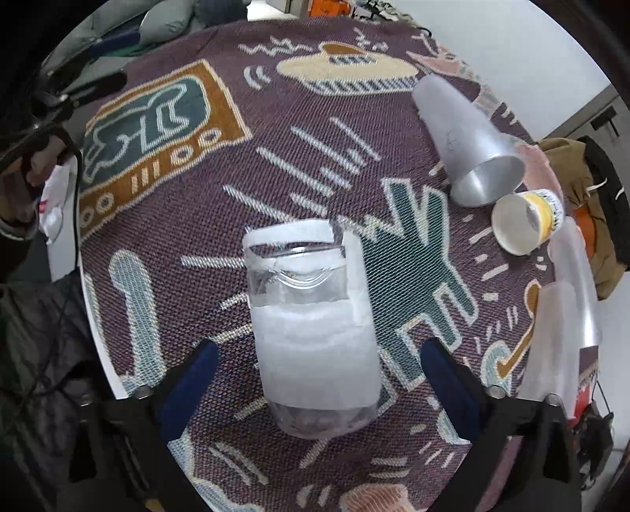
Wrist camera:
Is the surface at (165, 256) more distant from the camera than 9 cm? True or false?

true

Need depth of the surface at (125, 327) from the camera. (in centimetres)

13.7 cm

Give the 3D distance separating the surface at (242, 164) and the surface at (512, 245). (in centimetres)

27.3 cm

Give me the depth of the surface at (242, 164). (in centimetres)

17.9 cm

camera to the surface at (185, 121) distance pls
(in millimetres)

179 mm

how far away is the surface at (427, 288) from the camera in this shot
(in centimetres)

18.3 cm

